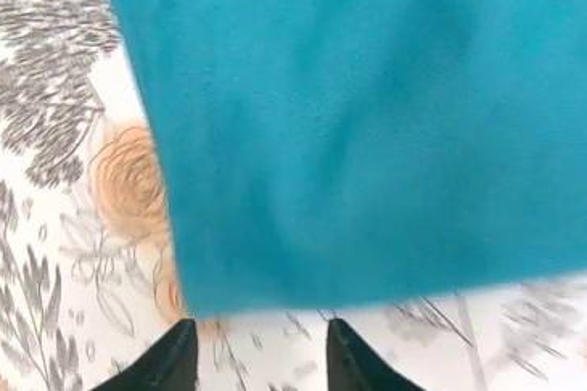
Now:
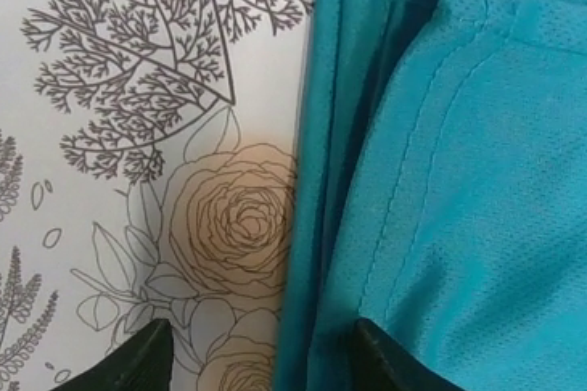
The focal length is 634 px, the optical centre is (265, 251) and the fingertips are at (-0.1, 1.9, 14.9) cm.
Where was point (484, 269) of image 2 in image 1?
[299, 152]
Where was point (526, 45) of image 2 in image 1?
out of view
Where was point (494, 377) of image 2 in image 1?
[344, 228]
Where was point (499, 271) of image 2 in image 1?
[310, 149]
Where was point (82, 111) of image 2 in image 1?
[29, 150]
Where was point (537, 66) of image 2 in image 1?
out of view
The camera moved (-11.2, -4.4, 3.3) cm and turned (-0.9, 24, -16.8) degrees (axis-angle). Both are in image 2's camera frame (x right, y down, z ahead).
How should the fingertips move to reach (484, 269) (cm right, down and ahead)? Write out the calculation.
Match in image 1: (299, 152)
Lens distortion: small
With the camera's turn undone = (299, 152) rotated by (0.9, -24, 16.8) degrees = (58, 110)
Parallax in x = 58 - 484 = -426 px
Pixels from centre = 58 - 265 = -207 px
Depth = (focal length · move right - pixels from centre · move ahead) / parallax = (634 · (-11.2) - (-207) · 3.3) / (-426) = (-7100.8 - (-683.1)) / (-426) = -6417.7 / (-426) = 15.1 cm
Right of the camera = (x - centre x) · depth / focal length = (484 - 265) · 15.1 / 634 = 5.2 cm
Down from the camera = (y - centre y) · depth / focal length = (269 - 251) · 15.1 / 634 = 0.4 cm
Offset = (right, down, depth) - fingertips = (5.2, 0.4, 15.1) - (-0.1, 1.9, 14.9) = (5.3, -1.5, 0.2) cm
If I closed now, would that point be between the fingertips? no
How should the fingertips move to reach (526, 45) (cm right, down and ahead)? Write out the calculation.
Match in image 1: out of view, so can't triangulate
Depth ≈ 13.3 cm
Right of the camera = (x - centre x) · depth / focal length = (526 - 265) · 13.3 / 634 = 5.5 cm
Down from the camera = (y - centre y) · depth / focal length = (45 - 251) · 13.3 / 634 = -4.3 cm
Offset = (right, down, depth) - fingertips = (5.5, -4.3, 13.3) - (-0.1, 1.9, 14.9) = (5.6, -6.2, -1.6) cm
If I closed now, would that point be between the fingertips? no
